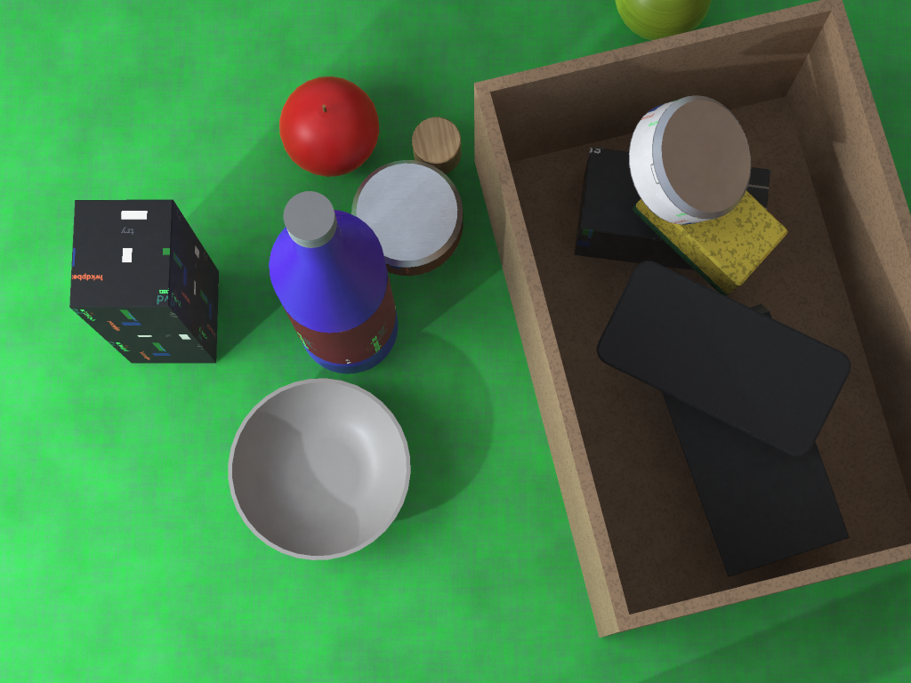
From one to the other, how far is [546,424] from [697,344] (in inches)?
5.76

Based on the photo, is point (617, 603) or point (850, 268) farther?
point (850, 268)

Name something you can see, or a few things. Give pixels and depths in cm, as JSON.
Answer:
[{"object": "cylinder", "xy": [437, 143], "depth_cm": 122.7}, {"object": "box", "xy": [144, 281], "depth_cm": 104.1}]

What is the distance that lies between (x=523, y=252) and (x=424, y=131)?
205mm

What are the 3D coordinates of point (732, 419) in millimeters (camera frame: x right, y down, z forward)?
(189, 53, 1090)

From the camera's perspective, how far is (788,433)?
1.084 meters

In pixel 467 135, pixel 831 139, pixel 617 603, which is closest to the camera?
pixel 617 603

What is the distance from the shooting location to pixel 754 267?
1.122 metres

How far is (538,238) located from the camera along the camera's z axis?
1241mm

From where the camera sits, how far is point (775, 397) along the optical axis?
42.73 inches

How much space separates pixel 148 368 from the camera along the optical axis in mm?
1227

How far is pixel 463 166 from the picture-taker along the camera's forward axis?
1257 millimetres

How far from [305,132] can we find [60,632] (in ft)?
1.361

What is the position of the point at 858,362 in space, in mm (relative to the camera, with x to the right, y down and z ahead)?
(307, 16, 1218)

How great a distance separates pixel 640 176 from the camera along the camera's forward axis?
1080 millimetres

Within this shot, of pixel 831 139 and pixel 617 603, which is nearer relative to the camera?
pixel 617 603

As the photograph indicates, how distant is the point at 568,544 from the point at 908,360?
282 millimetres

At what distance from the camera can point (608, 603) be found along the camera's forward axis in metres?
1.038
